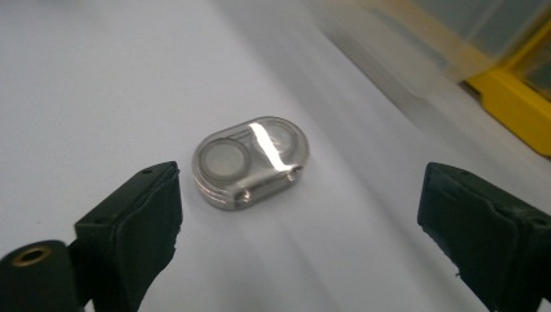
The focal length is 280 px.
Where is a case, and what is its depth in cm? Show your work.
Position in the image: (251, 160)
Opposite edges: (197, 183), (306, 139)
Size in pixels = √((306 − 197)² + (183 − 139)²) = 118 px
Physical size ≈ 6.4 cm
Distance = focal length × physical size / size in pixels = 280 × 6.4 / 118 = 15.2 cm
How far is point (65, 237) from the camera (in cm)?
13.1
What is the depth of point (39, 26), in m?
0.212
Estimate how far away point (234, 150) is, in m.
0.150
